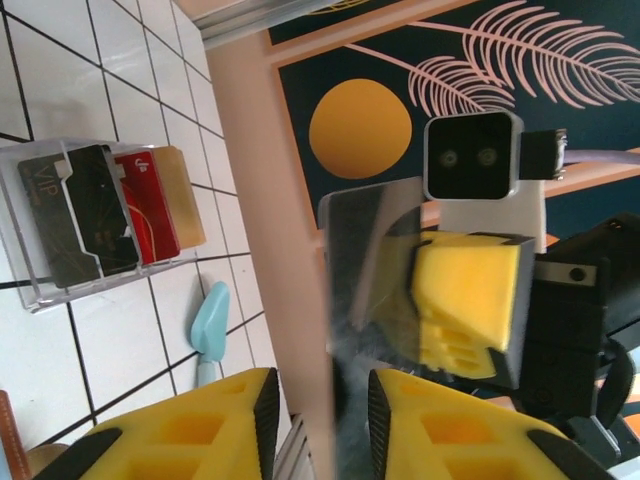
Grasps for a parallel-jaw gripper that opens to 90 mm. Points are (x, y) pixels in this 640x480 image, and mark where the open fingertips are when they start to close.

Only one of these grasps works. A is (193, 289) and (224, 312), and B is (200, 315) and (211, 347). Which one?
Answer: A

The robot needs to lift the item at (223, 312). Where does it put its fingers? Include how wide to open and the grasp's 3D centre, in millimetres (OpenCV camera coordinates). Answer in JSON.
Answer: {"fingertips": [[193, 296], [217, 365]], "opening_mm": 87, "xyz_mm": [-129, 102, 452]}

